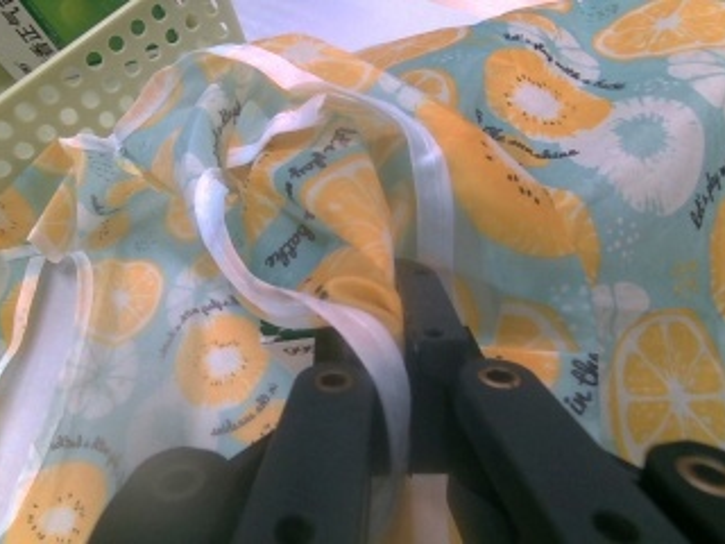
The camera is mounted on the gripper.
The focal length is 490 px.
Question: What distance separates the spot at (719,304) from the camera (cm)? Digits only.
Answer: 18.5

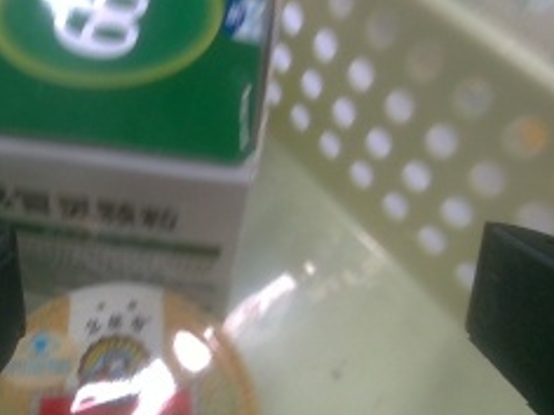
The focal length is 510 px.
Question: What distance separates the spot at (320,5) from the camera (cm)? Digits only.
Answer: 15.4

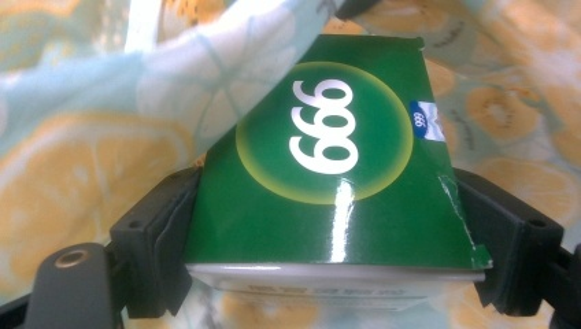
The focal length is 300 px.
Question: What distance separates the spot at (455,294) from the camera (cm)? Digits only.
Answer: 14.5

